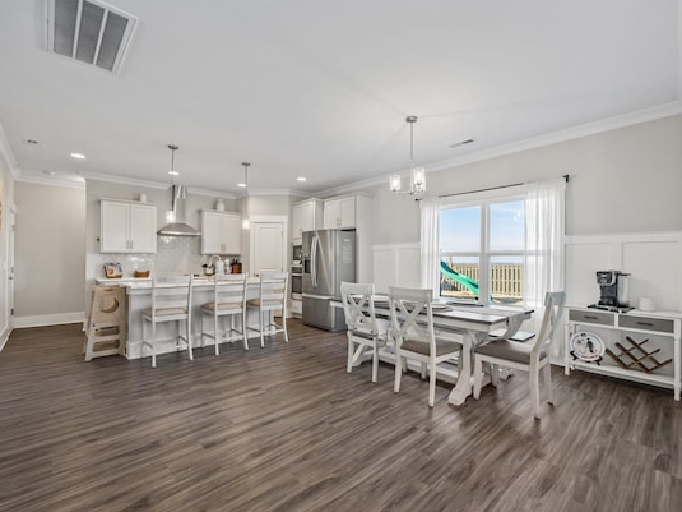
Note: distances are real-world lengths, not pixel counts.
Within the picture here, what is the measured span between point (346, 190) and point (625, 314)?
4.77 metres

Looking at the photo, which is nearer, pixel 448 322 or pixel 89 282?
pixel 448 322

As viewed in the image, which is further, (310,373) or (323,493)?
(310,373)

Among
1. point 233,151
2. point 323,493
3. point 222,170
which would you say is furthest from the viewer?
point 222,170

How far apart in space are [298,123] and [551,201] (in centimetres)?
303

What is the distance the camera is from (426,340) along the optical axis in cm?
294

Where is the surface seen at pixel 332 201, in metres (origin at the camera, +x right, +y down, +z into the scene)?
(-0.17, -1.05, 6.49)

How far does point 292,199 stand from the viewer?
23.9 ft

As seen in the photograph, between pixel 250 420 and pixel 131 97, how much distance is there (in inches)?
118

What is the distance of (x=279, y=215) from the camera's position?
719 centimetres

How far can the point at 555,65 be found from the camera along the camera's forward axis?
2576mm

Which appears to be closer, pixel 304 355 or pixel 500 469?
pixel 500 469

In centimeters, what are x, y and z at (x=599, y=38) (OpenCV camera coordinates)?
(173, -145, 226)

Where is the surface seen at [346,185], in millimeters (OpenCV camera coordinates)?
(99, -1385, 6671)

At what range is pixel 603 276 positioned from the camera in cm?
336

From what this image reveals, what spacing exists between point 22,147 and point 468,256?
6.22 meters

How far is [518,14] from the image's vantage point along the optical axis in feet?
6.70

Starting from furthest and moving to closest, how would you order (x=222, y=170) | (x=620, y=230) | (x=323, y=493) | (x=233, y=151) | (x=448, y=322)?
(x=222, y=170)
(x=233, y=151)
(x=620, y=230)
(x=448, y=322)
(x=323, y=493)

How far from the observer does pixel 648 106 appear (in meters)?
3.24

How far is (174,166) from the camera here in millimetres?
5407

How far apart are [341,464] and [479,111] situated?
10.9 feet

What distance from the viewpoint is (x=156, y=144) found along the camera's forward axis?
440 cm

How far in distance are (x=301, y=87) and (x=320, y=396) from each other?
2700 millimetres
